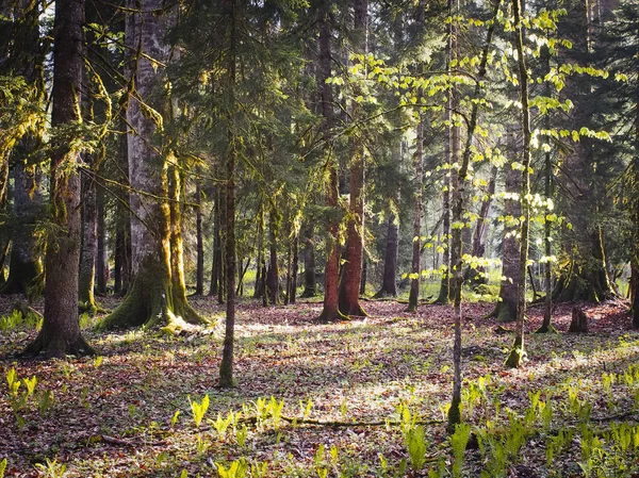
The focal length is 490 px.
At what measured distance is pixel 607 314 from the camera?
15508mm

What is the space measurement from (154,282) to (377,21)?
1976 cm

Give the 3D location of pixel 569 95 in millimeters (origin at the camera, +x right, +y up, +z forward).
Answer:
(8954, 5155, 17422)

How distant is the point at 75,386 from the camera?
731 centimetres

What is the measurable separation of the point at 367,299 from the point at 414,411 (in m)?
16.4

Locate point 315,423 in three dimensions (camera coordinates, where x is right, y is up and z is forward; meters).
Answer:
(-0.05, -2.29, 6.03)

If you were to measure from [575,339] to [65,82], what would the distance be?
12.4 meters

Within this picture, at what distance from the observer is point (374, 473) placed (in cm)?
482

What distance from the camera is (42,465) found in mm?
4613

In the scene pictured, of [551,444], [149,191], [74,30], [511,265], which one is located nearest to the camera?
[551,444]

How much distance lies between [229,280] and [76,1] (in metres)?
5.71

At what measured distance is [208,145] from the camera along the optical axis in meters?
7.67

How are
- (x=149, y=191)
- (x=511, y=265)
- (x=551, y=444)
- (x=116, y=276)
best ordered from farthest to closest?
(x=116, y=276) → (x=511, y=265) → (x=149, y=191) → (x=551, y=444)

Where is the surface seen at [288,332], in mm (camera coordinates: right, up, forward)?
(-850, -2534, 13141)

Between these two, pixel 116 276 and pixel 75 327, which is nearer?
pixel 75 327

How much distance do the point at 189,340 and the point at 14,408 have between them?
5363 millimetres

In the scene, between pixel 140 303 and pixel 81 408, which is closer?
pixel 81 408

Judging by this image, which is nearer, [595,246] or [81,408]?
[81,408]

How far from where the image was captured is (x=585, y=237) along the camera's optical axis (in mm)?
15234

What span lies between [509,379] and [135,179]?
30.9 ft

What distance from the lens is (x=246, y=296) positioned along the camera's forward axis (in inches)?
1028

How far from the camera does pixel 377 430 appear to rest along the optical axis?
5.95 metres

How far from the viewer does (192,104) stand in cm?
792
